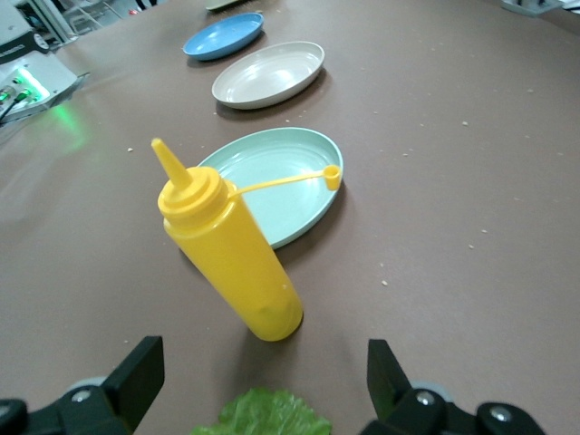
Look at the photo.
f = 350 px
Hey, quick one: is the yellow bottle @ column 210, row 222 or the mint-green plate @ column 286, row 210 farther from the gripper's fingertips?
mint-green plate
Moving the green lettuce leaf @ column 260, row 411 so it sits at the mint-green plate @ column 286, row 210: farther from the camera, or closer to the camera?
farther
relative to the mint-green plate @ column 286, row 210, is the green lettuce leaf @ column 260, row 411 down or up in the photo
down
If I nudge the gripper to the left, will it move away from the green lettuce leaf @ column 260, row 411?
No.
